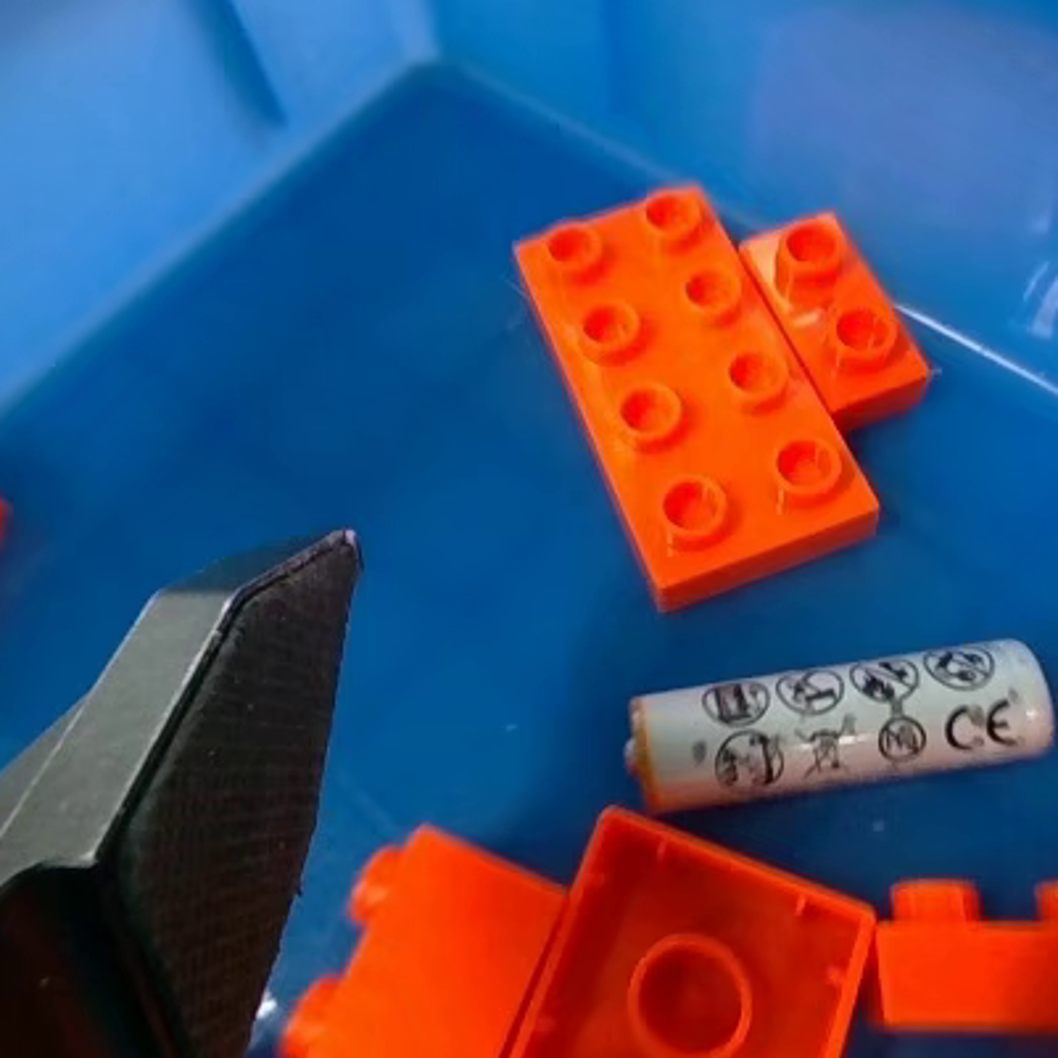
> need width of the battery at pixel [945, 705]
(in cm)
1.5
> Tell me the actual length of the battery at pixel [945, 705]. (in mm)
51
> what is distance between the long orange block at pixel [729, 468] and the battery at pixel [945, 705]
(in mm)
42
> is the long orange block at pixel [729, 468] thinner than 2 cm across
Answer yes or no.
No
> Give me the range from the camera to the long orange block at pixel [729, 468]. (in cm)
14.5
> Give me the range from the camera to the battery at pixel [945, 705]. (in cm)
12.7
